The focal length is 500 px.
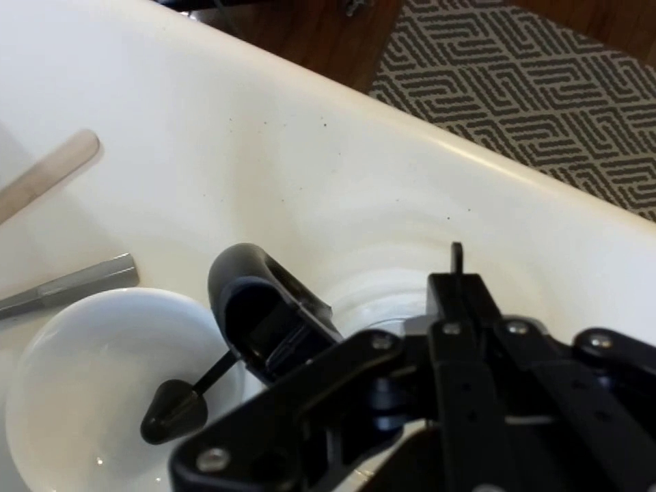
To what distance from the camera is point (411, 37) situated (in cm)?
127.0

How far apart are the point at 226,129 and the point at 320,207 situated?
0.244 feet

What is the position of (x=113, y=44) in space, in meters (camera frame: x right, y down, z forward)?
(-0.128, -0.122, 0.315)

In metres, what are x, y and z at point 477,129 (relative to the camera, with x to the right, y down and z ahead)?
(0.385, -0.300, 1.267)

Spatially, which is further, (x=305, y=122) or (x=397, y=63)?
(x=397, y=63)

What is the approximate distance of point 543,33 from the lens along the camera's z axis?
50.07 inches

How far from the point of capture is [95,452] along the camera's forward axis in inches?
11.56

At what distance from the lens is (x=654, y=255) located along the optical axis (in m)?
0.31

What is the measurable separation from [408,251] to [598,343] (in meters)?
0.20

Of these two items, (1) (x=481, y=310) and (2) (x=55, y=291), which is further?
(2) (x=55, y=291)

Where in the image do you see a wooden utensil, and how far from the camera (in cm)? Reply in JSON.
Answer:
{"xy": [24, 191], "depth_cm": 31.2}

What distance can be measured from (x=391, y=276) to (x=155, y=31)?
20.7 centimetres

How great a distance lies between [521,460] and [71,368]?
276mm

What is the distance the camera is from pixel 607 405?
88 mm

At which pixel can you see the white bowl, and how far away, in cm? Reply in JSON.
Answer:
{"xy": [89, 342], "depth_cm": 29.1}

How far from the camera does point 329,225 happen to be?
0.31 m

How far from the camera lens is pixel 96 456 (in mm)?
293

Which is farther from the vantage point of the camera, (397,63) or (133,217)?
(397,63)

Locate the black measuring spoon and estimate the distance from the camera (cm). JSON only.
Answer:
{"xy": [174, 411], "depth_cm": 28.2}

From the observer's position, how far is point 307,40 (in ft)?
4.18
